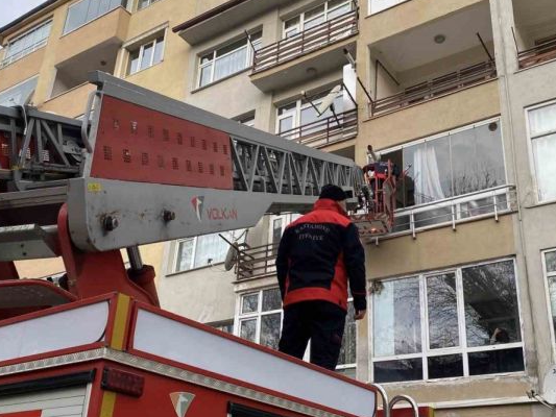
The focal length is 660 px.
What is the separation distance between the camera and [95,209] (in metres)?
4.93

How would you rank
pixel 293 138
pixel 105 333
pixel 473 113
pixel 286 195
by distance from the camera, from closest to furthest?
pixel 105 333, pixel 286 195, pixel 473 113, pixel 293 138

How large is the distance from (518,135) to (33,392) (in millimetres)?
11526

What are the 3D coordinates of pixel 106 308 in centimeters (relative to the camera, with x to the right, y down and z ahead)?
(-84, 49, 327)

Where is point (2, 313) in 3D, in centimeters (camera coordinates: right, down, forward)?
(-218, 83, 525)

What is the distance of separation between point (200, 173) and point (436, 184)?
852cm

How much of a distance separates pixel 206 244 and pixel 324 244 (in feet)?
38.4

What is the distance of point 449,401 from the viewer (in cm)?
1135

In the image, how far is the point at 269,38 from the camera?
65.9 ft

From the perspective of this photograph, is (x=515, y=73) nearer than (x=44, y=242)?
No

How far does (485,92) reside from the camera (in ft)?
45.3

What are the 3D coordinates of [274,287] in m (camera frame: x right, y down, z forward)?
(-0.07, 1.77, 14.82)

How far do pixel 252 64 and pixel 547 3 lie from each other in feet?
26.5

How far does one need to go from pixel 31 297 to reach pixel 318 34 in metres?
14.6

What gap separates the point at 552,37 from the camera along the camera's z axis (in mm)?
15449

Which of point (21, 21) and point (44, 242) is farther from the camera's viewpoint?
point (21, 21)

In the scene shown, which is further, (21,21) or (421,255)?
(21,21)

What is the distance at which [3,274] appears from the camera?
5549mm

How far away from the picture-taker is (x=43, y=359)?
3.38m

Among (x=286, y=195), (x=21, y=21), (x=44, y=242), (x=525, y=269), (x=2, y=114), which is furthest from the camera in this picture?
(x=21, y=21)

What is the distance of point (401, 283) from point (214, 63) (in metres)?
11.4

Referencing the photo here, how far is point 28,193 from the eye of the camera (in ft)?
17.1

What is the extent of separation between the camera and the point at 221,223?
674 cm
